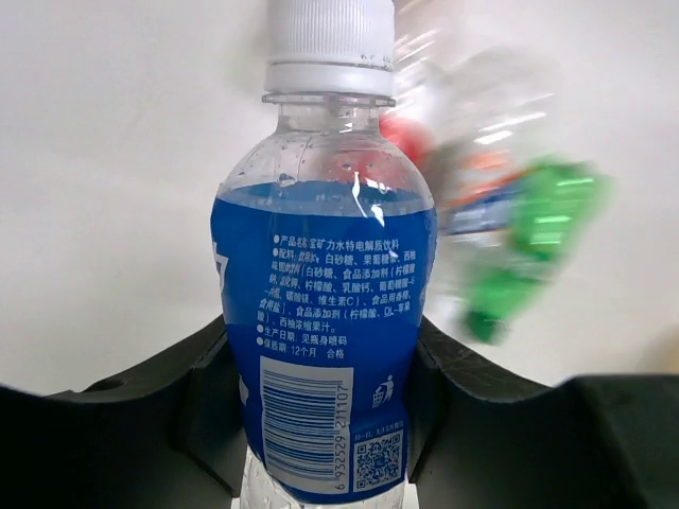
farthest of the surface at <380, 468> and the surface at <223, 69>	the surface at <223, 69>
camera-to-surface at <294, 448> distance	3.6 in
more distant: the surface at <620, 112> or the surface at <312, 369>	the surface at <620, 112>
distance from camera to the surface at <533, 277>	13.1 in
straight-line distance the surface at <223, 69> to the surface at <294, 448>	11.1 in
